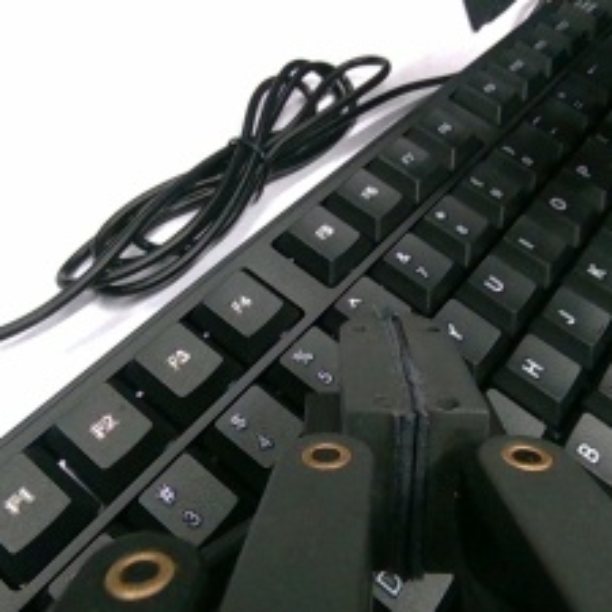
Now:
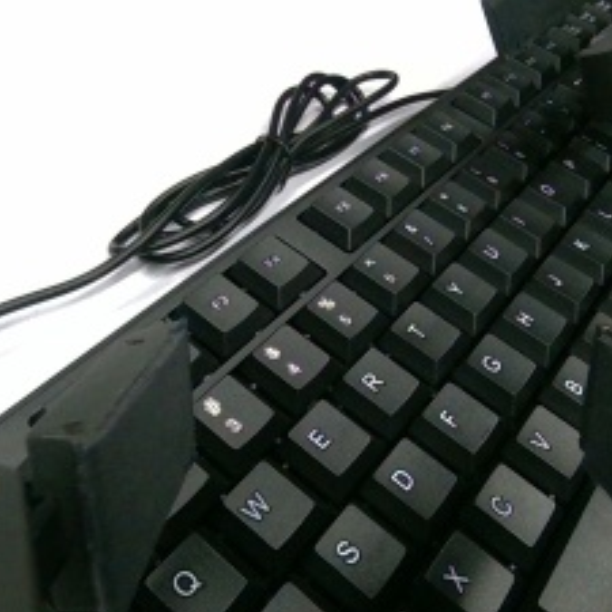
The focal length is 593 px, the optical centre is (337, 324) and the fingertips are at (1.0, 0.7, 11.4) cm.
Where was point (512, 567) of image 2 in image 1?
out of view
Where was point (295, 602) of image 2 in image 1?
out of view
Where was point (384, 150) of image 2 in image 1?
[373, 159]
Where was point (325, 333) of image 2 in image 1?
[300, 393]
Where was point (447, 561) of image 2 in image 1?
out of view
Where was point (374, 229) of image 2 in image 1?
[360, 258]
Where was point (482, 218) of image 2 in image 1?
[484, 242]
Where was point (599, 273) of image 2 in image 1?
out of view
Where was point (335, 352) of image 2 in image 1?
[313, 415]
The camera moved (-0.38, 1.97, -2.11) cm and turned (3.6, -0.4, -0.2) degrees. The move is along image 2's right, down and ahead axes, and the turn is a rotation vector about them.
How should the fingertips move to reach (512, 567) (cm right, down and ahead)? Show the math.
Same point in image 1: out of view, so can't triangulate
Depth ~ 11.6 cm
Right of the camera = (x - centre x) * depth / focal length = (512 - 337) * 11.6 / 593 = 3.4 cm
Down from the camera = (y - centre y) * depth / focal length = (567 - 324) * 11.6 / 593 = 4.8 cm
Offset = (right, down, depth) - fingertips = (3.4, 4.8, 11.6) - (1.0, 0.7, 11.4) = (2.4, 4.1, 0.2) cm
If I closed now, would that point be between the fingertips? no
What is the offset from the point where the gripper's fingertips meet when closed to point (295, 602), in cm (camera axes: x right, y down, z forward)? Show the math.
Same point in image 1: out of view, so can't triangulate
Depth ~ 10.5 cm
Right of the camera = (x - centre x) * depth / focal length = (295 - 337) * 10.5 / 593 = -0.7 cm
Down from the camera = (y - centre y) * depth / focal length = (602 - 324) * 10.5 / 593 = 4.9 cm
Offset = (right, down, depth) - fingertips = (-0.7, 4.9, 10.5) - (1.0, 0.7, 11.4) = (-1.7, 4.2, -0.9) cm
If I closed now, would that point be between the fingertips? no
